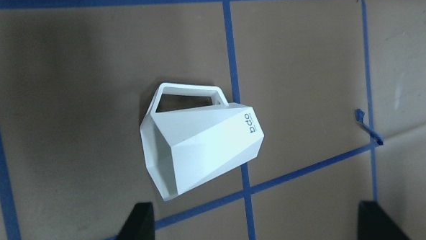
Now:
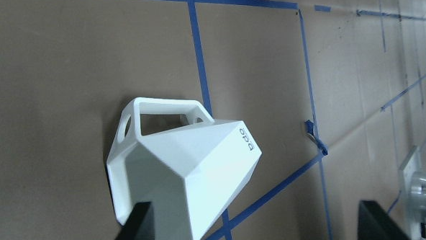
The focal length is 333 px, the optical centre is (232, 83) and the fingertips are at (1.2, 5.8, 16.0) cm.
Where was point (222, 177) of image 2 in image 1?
[212, 151]
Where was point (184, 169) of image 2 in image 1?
[173, 140]
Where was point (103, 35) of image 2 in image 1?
[143, 34]
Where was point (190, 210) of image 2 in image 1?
[175, 171]
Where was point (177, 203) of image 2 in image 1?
[170, 165]
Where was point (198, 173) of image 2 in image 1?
[187, 145]
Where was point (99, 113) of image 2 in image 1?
[138, 92]
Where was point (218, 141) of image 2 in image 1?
[216, 122]
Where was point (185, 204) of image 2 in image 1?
[172, 166]
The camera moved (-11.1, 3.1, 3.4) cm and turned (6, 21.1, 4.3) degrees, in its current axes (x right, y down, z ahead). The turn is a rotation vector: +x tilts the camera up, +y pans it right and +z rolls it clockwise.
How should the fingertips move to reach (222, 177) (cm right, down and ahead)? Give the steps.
Match in image 1: (212, 151)
Lens distortion: small
With the camera's turn undone = (212, 151) rotated by (-6, -21.1, -4.3) degrees = (85, 204)
Parallax in x = 85 - 222 = -137 px
Pixels from centre = 85 - 232 = -147 px
Depth = (focal length * move right - pixels from centre * move ahead) / parallax = (333 * (-11.1) - (-147) * 3.4) / (-137) = (-3696.3 - (-499.8)) / (-137) = -3196.5 / (-137) = 23.3 cm
Right of the camera = (x - centre x) * depth / focal length = (222 - 232) * 23.3 / 333 = -0.7 cm
Down from the camera = (y - centre y) * depth / focal length = (177 - 83) * 23.3 / 333 = 6.6 cm
Offset = (right, down, depth) - fingertips = (-0.7, 6.6, 23.3) - (1.2, 5.8, 16.0) = (-1.9, 0.8, 7.3) cm
Between the fingers? no
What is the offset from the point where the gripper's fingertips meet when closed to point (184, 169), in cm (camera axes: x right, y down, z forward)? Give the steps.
Match in image 1: (173, 140)
Lens distortion: small
With the camera's turn undone = (173, 140) rotated by (-6, -21.1, -4.3) degrees = (34, 199)
Parallax in x = 34 - 184 = -150 px
Pixels from centre = 34 - 232 = -198 px
Depth = (focal length * move right - pixels from centre * move ahead) / parallax = (333 * (-11.1) - (-198) * 3.4) / (-150) = (-3696.3 - (-673.2)) / (-150) = -3023.1 / (-150) = 20.2 cm
Right of the camera = (x - centre x) * depth / focal length = (184 - 232) * 20.2 / 333 = -2.9 cm
Down from the camera = (y - centre y) * depth / focal length = (169 - 83) * 20.2 / 333 = 5.2 cm
Offset = (right, down, depth) - fingertips = (-2.9, 5.2, 20.2) - (1.2, 5.8, 16.0) = (-4.1, -0.6, 4.2) cm
Between the fingers? no
